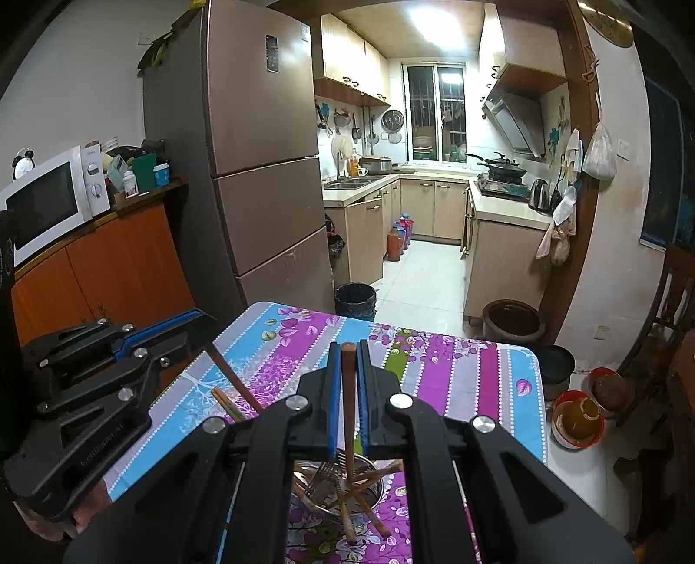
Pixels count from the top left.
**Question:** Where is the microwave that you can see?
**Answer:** On top of the wooden cabinet

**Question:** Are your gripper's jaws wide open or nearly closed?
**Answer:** My gripper's jaws are nearly closed, with only a narrow gap between them.

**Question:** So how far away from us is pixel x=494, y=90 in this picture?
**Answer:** Approximately 1.34 meters

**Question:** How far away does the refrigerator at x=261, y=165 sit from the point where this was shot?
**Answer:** Approximately 0.83 meters

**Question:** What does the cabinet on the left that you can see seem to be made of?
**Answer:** Reddish-brown wood

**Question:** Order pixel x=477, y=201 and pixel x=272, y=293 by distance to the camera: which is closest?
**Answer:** Pixel x=272, y=293

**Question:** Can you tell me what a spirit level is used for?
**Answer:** A spirit level is used to check whether a surface is perfectly horizontal or vertical.

